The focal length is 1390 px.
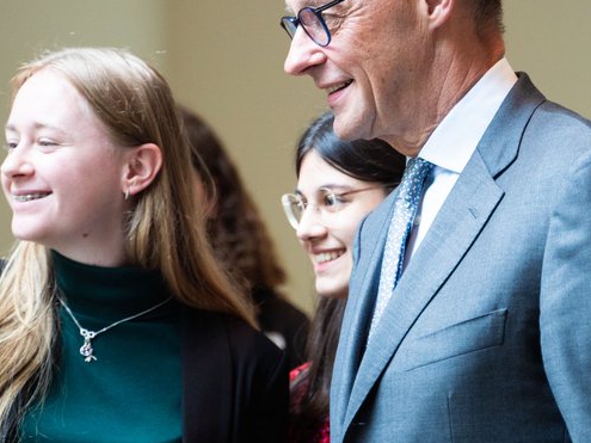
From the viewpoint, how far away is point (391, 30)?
181 centimetres

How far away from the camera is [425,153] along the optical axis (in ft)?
6.04

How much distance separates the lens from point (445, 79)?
1829mm

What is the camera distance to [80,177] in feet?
7.30

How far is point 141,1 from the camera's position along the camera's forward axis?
5916 mm

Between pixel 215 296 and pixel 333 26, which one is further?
pixel 215 296

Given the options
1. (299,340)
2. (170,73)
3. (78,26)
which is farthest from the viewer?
(170,73)

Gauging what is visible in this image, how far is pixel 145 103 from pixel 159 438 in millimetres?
556

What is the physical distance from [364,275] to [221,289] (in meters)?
0.44

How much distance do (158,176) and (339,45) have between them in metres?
0.60

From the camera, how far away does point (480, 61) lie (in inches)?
73.0

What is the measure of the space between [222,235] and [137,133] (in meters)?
1.27

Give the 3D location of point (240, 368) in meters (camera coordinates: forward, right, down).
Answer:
(2.21, -0.09, 0.23)

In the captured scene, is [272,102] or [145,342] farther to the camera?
[272,102]

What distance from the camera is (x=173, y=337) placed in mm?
2263

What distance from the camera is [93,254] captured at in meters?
2.27

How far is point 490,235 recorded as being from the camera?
1.66 metres

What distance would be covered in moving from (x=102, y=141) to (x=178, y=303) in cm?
29

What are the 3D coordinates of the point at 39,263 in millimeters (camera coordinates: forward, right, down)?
(2281, -415, 68)

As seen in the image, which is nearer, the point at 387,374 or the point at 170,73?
the point at 387,374

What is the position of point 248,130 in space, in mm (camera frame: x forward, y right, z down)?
(6184, -206, -404)

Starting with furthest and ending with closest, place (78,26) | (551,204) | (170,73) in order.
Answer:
(170,73), (78,26), (551,204)

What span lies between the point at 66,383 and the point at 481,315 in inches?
32.2
